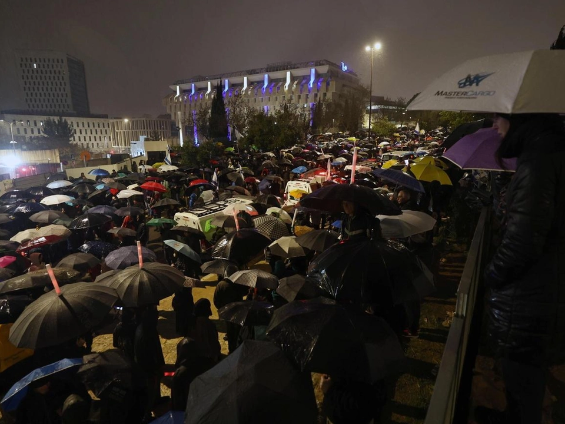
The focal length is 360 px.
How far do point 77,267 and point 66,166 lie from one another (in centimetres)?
4365

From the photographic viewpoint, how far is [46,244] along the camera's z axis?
7.96m

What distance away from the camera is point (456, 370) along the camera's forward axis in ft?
6.25

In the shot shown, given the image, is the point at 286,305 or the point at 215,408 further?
the point at 286,305

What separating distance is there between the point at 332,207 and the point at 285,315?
302 centimetres

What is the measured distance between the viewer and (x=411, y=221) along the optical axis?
17.1 feet

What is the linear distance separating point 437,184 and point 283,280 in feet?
18.2

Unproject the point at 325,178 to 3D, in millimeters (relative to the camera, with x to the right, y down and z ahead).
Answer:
(1557, -1199, 12521)

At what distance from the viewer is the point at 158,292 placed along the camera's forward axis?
4.51m

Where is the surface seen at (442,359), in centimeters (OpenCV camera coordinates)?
(81, 74, 173)

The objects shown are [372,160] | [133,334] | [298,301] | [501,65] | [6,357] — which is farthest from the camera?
[372,160]

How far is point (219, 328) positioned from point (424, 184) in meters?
5.62

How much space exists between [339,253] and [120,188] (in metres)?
13.2

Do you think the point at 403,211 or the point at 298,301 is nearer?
the point at 298,301

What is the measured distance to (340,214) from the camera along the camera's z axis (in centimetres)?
683

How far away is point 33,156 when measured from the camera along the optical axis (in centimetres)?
6032

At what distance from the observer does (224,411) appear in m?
2.17

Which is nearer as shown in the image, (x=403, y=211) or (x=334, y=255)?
(x=334, y=255)

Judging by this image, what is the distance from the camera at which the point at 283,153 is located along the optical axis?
27.9 metres

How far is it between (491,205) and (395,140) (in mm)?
39644

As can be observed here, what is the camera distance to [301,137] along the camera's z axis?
150ft

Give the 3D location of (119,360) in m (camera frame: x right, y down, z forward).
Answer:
(-1.48, 1.37, 3.42)

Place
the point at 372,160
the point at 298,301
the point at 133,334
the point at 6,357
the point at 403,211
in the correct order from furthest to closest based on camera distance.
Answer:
the point at 372,160 > the point at 403,211 > the point at 133,334 > the point at 6,357 > the point at 298,301
